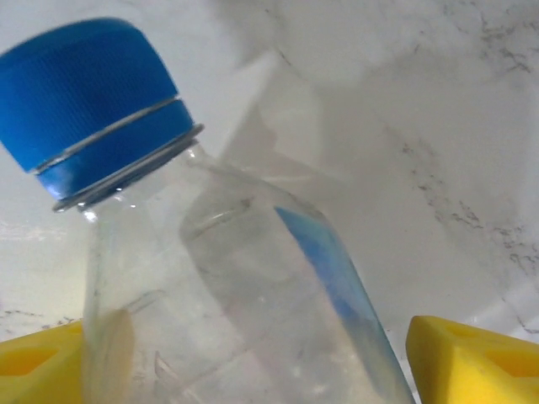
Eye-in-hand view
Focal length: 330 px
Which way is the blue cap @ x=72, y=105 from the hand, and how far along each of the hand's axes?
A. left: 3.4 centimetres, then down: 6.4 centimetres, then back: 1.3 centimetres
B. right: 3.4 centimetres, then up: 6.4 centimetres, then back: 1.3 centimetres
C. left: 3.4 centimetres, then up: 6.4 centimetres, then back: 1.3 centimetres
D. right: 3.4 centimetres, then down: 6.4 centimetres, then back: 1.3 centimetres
C.
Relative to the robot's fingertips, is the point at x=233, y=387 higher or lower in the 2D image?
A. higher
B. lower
B.
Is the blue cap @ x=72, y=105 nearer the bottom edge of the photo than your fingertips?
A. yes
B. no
B.
